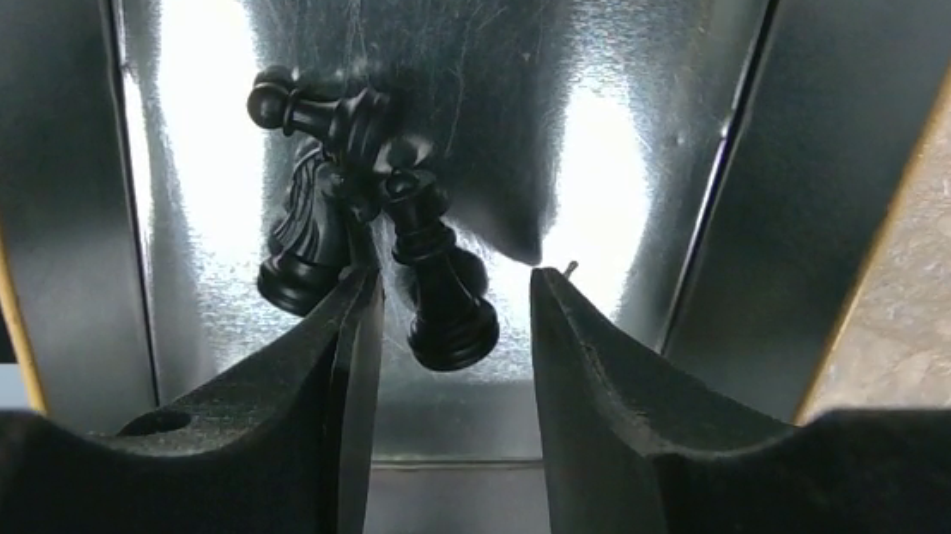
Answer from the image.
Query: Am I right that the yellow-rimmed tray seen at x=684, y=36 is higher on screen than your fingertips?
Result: Yes.
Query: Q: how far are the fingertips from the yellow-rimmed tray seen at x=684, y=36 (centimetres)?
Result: 6.3 cm.
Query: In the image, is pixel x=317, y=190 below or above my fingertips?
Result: Above.
